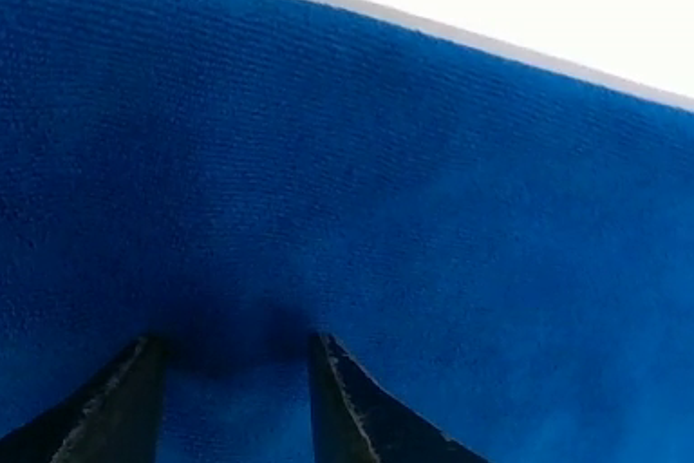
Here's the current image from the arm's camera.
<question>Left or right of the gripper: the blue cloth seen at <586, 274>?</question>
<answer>Right.</answer>
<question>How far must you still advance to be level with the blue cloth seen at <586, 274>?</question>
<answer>Approximately 2.4 cm.</answer>
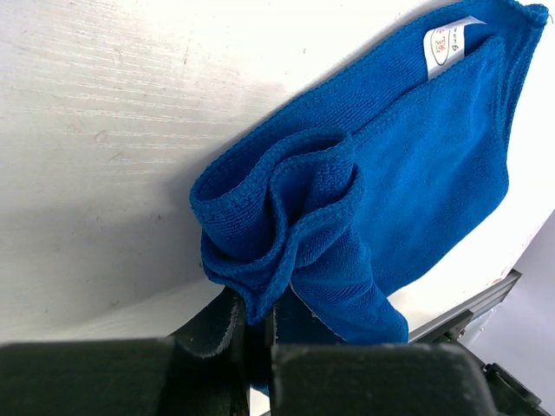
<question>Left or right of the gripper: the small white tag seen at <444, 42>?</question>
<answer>Right.</answer>
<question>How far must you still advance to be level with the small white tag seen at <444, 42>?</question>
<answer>Approximately 7.6 cm.</answer>
